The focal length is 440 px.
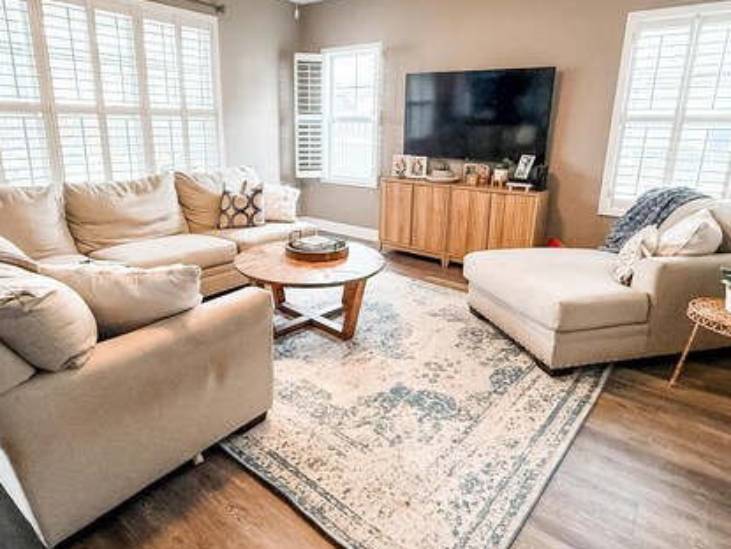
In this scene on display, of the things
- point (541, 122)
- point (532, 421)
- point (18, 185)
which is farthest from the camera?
point (541, 122)

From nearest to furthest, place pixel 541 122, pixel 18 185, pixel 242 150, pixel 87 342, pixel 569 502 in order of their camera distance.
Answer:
pixel 87 342 → pixel 569 502 → pixel 18 185 → pixel 541 122 → pixel 242 150

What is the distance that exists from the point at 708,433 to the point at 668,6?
2848 mm

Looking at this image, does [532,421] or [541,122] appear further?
[541,122]

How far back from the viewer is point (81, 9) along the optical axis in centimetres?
314

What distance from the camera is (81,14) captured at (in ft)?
10.3

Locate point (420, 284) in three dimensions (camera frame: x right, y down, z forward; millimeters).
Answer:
(442, 56, 3701)

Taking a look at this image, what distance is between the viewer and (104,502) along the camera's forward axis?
1.46m

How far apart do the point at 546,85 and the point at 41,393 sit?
150 inches

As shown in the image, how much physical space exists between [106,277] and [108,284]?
0.10 feet

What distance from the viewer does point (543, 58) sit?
3.58 meters

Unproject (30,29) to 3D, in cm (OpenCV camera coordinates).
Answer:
(-241, -178, 292)

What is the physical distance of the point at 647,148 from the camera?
335 cm

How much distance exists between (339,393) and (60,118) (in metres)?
3.03

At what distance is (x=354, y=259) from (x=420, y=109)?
2.23 m

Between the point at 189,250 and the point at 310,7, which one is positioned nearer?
the point at 189,250

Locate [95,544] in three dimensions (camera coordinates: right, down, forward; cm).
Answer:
(-85, 84, 144)

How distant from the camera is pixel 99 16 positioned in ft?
10.7

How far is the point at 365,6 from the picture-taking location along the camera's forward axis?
4.37 m

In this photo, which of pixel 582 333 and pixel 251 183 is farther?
pixel 251 183

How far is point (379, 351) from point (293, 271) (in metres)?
0.69

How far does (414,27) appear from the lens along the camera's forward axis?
4.15 meters

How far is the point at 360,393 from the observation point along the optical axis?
2.23 meters
